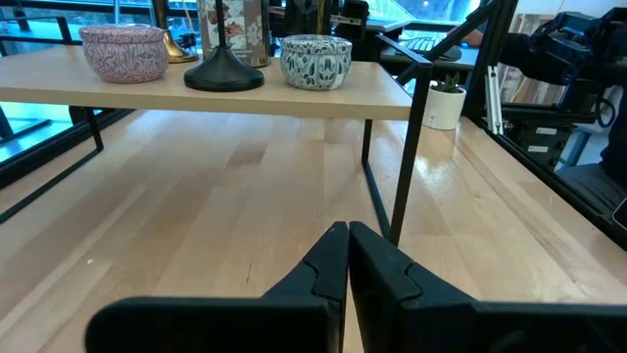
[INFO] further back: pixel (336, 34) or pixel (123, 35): pixel (336, 34)
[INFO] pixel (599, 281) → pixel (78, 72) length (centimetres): 53.2
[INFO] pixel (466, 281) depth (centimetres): 29.3
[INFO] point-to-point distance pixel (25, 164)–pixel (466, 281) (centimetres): 54.6
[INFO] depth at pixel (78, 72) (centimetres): 29.1
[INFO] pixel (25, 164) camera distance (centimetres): 41.1
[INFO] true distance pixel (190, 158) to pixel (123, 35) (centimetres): 24.7
